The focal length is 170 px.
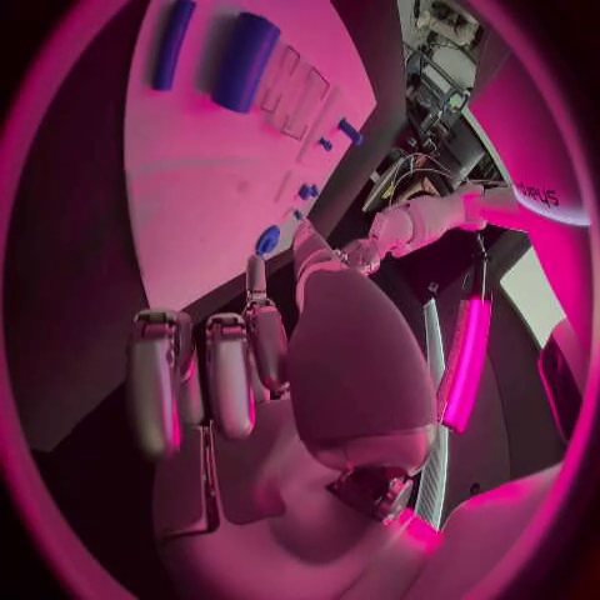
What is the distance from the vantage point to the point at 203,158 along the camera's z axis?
0.121 metres

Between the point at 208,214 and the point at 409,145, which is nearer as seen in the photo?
the point at 208,214

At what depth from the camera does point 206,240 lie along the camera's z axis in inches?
8.14

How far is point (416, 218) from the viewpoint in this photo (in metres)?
0.361

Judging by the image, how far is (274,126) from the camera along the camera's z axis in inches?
5.81

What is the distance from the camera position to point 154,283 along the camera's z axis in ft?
0.557

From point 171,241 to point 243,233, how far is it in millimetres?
126

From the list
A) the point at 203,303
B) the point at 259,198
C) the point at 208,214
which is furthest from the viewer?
the point at 203,303

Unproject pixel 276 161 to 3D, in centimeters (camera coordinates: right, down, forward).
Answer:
(-2.6, -15.2, 20.0)

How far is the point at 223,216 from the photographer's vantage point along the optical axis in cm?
20.1

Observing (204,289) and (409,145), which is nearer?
(204,289)

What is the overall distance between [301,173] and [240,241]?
0.144 metres

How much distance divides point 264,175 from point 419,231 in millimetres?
410

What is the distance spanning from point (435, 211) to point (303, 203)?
1.233 feet

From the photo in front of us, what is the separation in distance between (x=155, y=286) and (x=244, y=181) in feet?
0.528

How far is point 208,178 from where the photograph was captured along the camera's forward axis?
5.60 inches

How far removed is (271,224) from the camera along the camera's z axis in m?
0.318

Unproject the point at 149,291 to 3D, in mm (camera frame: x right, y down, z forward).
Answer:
(-192, -8, 170)

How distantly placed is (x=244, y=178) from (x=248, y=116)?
65mm

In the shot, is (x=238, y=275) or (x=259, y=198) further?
(x=238, y=275)

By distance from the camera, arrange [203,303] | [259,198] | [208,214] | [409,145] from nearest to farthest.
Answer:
1. [208,214]
2. [259,198]
3. [203,303]
4. [409,145]

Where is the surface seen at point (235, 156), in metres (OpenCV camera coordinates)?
(-0.065, -0.124, 0.149)

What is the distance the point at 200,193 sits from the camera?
0.485 ft
